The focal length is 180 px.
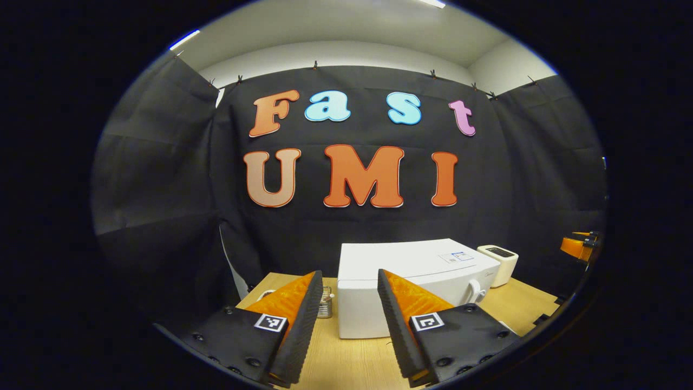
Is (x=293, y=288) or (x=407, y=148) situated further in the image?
(x=407, y=148)

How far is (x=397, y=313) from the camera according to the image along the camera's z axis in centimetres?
7.7

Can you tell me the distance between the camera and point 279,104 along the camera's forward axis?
0.784 metres

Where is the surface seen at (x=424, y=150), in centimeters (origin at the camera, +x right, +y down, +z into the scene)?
(40.3, -27.6, 78.6)

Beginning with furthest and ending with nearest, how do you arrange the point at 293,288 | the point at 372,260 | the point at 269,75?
1. the point at 269,75
2. the point at 372,260
3. the point at 293,288

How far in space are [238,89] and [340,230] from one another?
1223 mm

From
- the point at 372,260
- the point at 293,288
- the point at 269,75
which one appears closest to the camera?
the point at 293,288

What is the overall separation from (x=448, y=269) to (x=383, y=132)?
726 mm

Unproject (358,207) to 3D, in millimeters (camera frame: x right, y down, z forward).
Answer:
(61, 48, 802)

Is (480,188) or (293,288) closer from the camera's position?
(293,288)

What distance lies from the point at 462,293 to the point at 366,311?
242 mm

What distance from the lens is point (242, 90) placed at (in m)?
0.773

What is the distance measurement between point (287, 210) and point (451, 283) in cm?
73.8

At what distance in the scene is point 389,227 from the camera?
0.808 metres

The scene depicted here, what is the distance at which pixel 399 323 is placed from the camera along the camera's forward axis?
6.7cm

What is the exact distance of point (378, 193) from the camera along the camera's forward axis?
31.37 inches

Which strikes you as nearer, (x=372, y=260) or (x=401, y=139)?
(x=372, y=260)

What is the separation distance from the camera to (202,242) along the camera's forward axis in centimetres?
62.8

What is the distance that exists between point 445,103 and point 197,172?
147.6 cm

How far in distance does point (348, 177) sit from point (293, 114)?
0.484 m

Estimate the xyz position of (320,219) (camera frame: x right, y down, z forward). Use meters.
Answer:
(-0.119, 0.116, 0.803)

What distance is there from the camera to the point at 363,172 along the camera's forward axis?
31.07 inches

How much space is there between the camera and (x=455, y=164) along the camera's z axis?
790 mm
